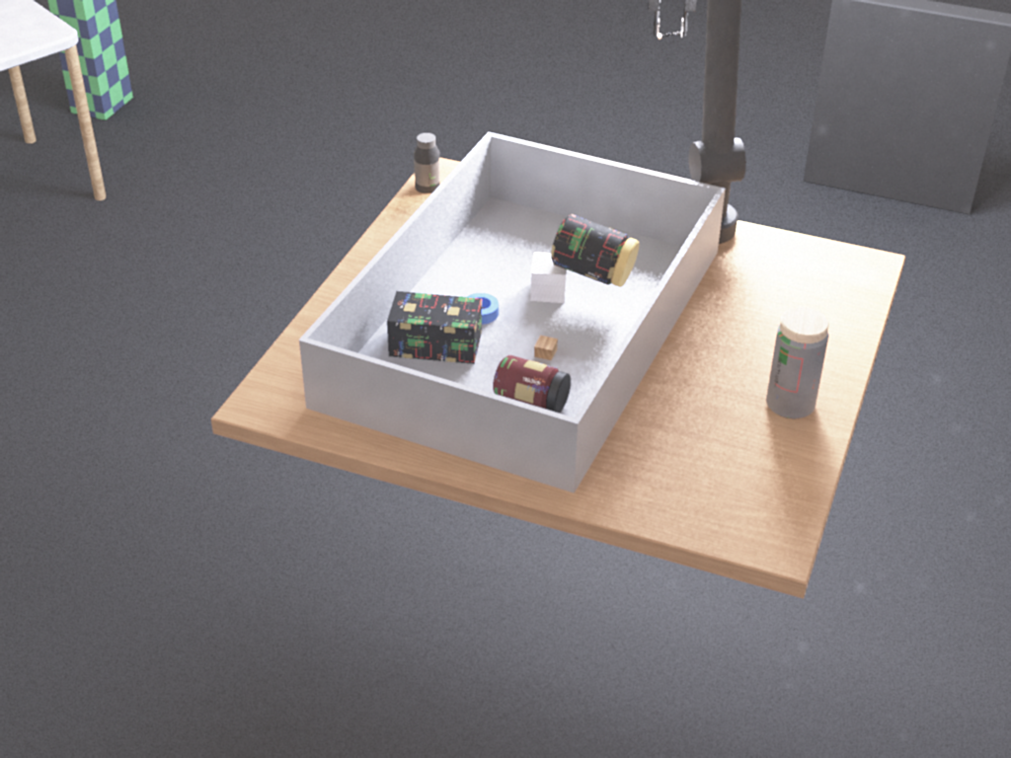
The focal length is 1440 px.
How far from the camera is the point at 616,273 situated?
6.893ft

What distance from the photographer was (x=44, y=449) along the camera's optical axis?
3004 millimetres

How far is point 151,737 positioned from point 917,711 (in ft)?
4.324

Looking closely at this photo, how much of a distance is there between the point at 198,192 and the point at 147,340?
621mm

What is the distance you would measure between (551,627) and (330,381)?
89.5cm

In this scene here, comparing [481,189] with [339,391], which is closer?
[339,391]

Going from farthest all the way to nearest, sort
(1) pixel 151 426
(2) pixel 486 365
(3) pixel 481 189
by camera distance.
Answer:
(1) pixel 151 426 > (3) pixel 481 189 > (2) pixel 486 365

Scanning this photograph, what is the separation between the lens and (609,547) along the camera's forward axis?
9.193 feet

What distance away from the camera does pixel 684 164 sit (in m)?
3.895

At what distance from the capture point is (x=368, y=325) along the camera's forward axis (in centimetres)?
209.4

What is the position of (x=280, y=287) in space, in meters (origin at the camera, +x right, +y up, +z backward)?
(-0.536, 0.218, -3.448)

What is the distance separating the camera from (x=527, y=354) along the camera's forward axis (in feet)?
6.845

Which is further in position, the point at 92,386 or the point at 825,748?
the point at 92,386

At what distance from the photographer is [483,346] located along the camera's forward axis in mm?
2100

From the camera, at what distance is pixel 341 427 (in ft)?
6.450

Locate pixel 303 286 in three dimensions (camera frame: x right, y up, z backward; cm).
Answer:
(-48.3, 22.1, -345.2)

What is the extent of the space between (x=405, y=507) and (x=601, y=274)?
0.938 m
